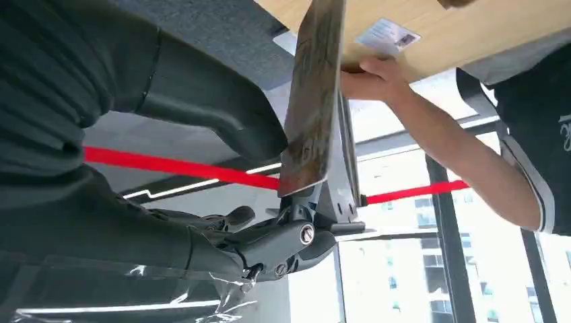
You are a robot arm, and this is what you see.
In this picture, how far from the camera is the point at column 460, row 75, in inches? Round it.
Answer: ~29 in.
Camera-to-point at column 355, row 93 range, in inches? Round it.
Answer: ~20 in.
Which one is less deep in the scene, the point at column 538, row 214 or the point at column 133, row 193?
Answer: The point at column 538, row 214.
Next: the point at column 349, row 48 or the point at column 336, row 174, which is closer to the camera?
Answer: The point at column 349, row 48.
